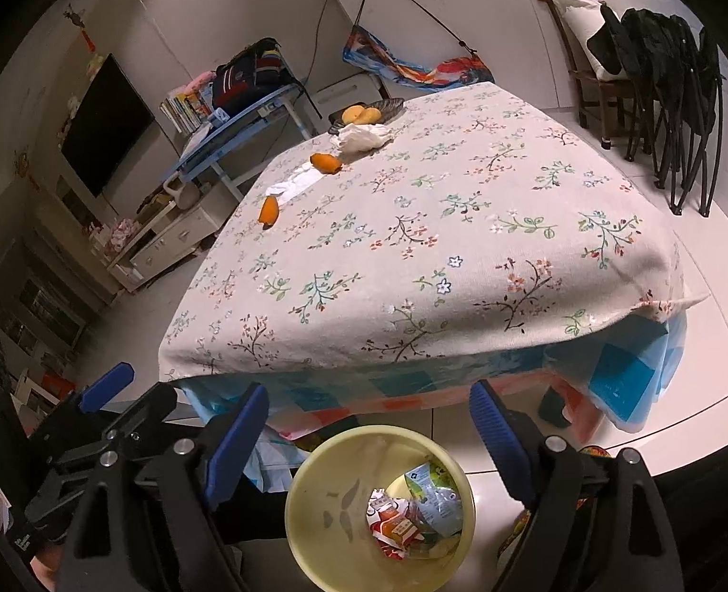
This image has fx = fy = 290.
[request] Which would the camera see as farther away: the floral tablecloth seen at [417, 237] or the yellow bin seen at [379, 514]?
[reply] yellow bin
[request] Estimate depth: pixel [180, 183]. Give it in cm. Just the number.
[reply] 143.1
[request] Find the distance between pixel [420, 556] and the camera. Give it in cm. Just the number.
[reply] 30.6
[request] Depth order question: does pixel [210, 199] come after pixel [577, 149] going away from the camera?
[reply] yes
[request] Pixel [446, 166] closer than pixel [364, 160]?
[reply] yes
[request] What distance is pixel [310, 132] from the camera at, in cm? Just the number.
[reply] 128.9
